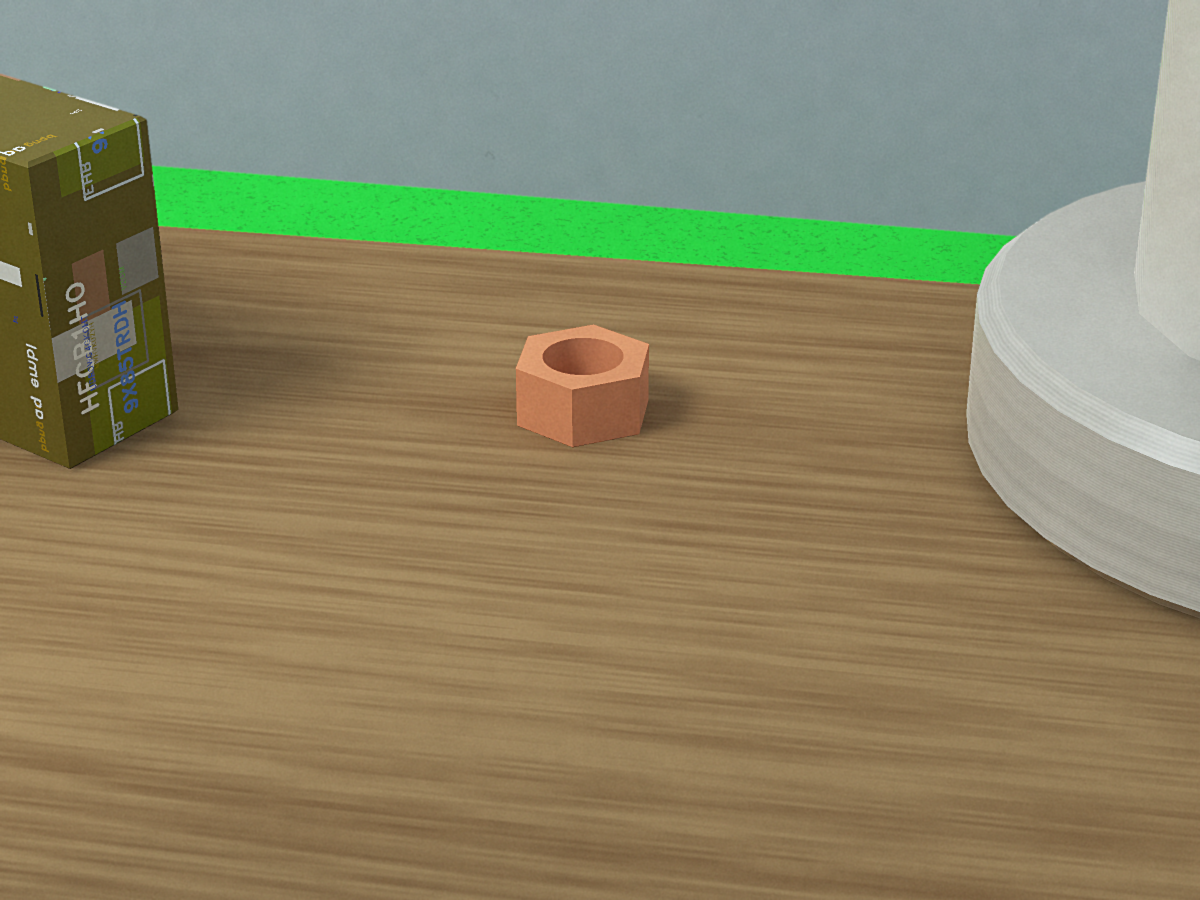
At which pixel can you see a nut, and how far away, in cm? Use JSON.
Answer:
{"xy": [582, 385], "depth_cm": 45.3}

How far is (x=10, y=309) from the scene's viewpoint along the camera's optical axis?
440 mm

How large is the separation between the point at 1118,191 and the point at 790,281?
8.1 centimetres

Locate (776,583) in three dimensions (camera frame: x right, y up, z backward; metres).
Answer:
(0.033, -0.025, -0.414)

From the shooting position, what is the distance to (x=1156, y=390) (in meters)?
0.405

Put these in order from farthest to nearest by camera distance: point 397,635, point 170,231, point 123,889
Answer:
1. point 170,231
2. point 397,635
3. point 123,889

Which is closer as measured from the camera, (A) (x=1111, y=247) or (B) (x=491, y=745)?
(B) (x=491, y=745)

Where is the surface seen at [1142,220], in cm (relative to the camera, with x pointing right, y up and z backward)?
(10.6, 4.5, -44.0)

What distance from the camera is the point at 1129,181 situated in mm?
856

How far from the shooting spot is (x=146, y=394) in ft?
1.515

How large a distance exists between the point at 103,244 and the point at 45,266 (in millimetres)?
15

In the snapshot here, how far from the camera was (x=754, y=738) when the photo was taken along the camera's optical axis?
373 millimetres

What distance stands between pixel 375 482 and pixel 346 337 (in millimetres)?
65

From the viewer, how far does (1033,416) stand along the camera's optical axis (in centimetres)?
41.5

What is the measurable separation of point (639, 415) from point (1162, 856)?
155 millimetres

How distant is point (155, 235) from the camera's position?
0.450m

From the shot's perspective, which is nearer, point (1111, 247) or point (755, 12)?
point (1111, 247)

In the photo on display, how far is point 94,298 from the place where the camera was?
44.2 cm
